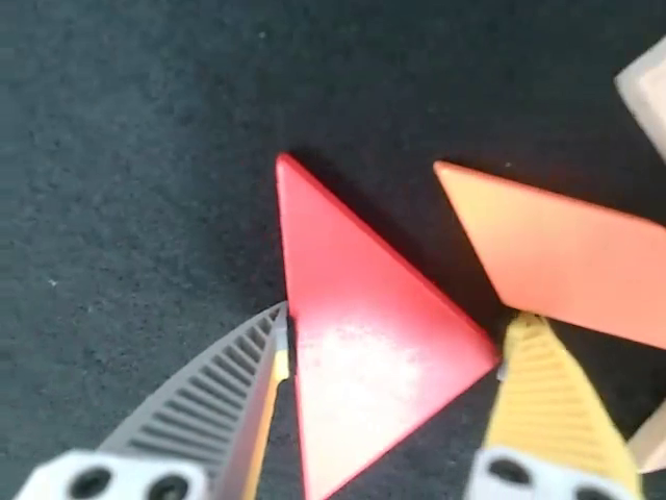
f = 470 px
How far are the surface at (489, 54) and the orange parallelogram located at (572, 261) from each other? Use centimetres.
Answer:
4.7 centimetres
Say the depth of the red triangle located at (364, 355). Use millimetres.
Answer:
120 millimetres
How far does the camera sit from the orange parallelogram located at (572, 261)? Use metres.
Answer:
0.103 metres
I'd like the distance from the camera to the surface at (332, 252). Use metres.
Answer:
0.110 metres
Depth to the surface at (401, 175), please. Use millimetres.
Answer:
101 millimetres
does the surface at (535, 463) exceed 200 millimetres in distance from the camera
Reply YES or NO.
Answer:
NO
